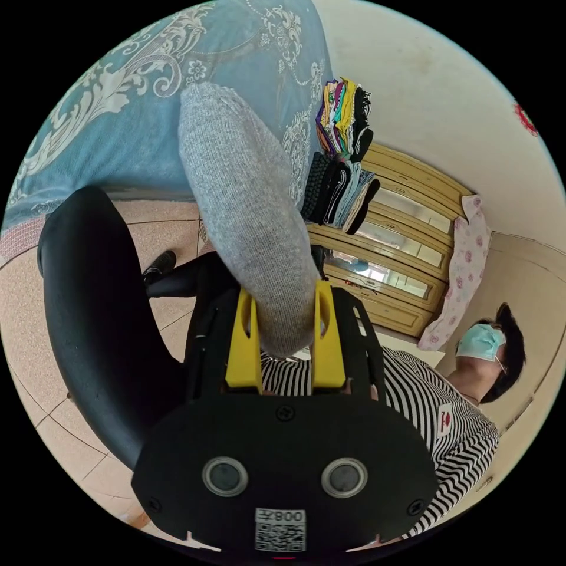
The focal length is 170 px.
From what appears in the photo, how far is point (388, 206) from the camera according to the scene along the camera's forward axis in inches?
45.54

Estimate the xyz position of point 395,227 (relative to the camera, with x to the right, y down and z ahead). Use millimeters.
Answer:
(955, -510, 1196)

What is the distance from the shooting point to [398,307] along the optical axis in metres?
1.39

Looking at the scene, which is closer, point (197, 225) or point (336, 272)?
point (197, 225)

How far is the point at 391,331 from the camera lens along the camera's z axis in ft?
4.82

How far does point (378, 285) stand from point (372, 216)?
2.033 feet

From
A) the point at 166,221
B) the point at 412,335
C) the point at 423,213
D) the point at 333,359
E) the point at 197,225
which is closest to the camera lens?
the point at 333,359

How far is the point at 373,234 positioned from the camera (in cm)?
128.8

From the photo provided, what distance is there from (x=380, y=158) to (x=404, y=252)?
2.830ft

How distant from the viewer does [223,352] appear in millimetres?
72

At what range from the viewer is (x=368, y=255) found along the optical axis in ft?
4.44

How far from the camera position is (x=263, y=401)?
0.05 m

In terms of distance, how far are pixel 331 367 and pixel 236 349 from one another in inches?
1.75

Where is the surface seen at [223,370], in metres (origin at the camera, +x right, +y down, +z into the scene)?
(-0.027, 0.037, 0.064)

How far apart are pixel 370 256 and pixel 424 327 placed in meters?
1.00

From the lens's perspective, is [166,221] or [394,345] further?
[394,345]

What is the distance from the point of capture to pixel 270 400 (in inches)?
1.97

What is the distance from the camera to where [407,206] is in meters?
1.09

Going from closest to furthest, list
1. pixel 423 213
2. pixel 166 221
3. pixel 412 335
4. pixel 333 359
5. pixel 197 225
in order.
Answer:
pixel 333 359, pixel 166 221, pixel 197 225, pixel 423 213, pixel 412 335

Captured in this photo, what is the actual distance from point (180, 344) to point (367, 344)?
1.27 metres

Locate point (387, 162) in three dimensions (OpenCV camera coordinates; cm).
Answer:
(87.0, -106.0, 100.9)

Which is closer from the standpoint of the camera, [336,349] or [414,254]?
[336,349]

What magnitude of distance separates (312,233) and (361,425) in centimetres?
150.4
